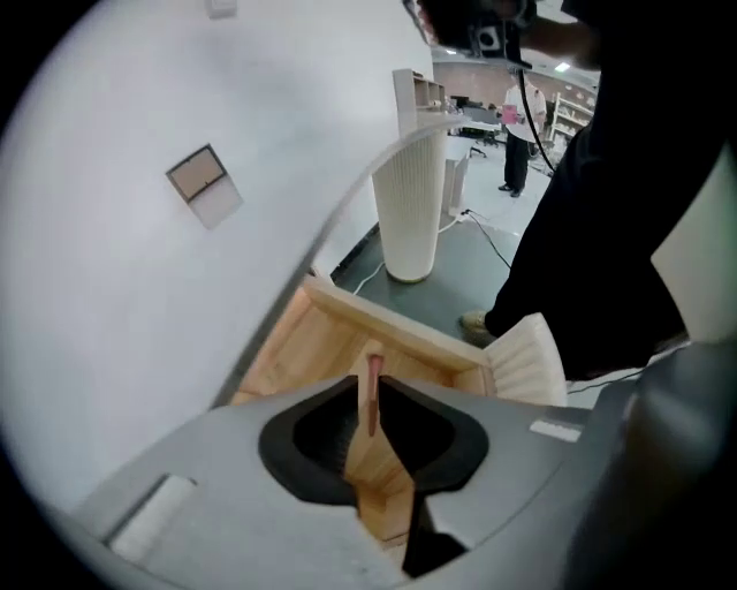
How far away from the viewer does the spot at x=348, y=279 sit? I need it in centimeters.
100.6

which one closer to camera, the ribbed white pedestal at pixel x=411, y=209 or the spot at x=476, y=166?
ribbed white pedestal at pixel x=411, y=209

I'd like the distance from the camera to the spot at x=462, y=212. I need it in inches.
48.1

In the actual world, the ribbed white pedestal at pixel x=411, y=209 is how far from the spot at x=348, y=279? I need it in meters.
0.535

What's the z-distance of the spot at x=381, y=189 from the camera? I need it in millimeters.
611

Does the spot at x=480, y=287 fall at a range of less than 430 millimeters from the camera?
No.

